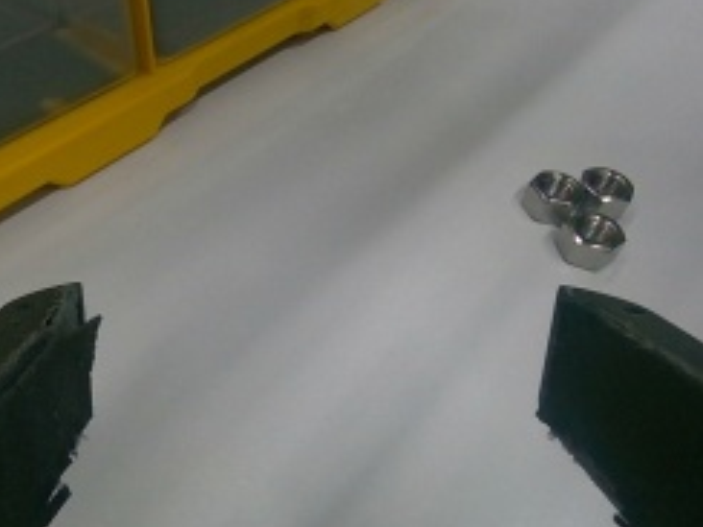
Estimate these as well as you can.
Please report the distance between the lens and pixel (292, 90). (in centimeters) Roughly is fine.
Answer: 32cm
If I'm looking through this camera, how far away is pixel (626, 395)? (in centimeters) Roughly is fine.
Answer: 8cm
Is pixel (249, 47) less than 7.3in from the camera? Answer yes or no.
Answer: no
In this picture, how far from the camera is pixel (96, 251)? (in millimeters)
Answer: 236mm
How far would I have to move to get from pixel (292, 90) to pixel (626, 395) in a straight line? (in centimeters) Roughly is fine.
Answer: 28cm
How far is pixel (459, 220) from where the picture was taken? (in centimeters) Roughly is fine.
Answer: 27cm
